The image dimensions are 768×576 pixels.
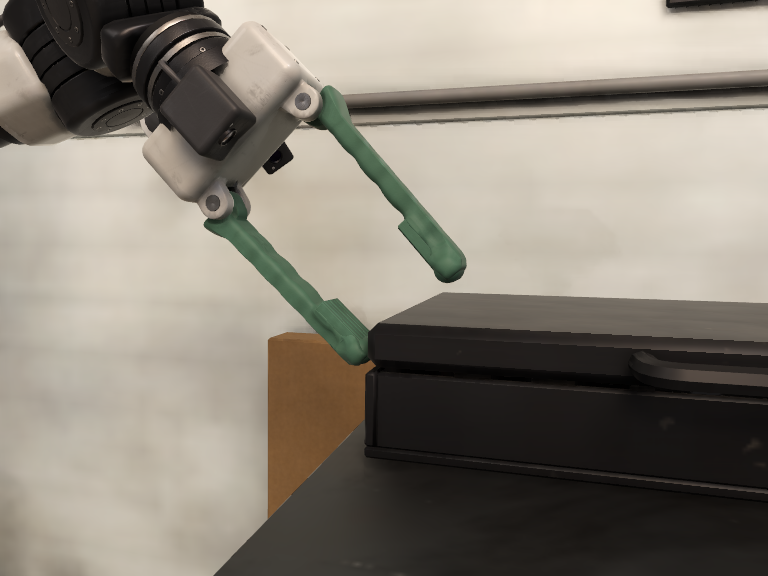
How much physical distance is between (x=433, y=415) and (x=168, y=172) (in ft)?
0.639

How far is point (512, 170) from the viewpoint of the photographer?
27.84 inches

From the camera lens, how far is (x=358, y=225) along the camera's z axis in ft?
2.505

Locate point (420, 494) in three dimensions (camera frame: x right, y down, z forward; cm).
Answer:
(1.6, 9.1, 24.1)

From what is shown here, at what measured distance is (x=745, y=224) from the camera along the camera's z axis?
2.115ft

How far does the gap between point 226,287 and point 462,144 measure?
403 millimetres

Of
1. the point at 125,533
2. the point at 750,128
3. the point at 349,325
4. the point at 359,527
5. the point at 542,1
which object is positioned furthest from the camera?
the point at 125,533

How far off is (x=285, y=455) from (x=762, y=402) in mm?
597

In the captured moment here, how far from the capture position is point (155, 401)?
86.5 cm

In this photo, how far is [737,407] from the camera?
0.778 ft

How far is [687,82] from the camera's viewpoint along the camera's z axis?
2.076 ft

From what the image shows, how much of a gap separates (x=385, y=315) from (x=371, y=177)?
0.484m

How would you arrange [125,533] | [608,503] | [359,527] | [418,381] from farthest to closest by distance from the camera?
[125,533], [418,381], [608,503], [359,527]

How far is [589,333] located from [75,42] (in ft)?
1.064

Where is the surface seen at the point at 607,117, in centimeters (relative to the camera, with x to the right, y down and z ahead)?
(27.7, -21.1, 67.5)

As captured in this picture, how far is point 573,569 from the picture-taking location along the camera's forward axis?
0.185m

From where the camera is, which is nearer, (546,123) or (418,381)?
(418,381)

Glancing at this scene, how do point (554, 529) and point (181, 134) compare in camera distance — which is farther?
point (181, 134)

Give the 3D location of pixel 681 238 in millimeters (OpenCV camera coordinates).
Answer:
(361, -60, 663)

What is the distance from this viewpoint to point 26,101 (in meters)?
0.368

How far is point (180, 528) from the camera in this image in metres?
0.868

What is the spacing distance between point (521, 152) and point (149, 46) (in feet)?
1.682

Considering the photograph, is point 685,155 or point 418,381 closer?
point 418,381
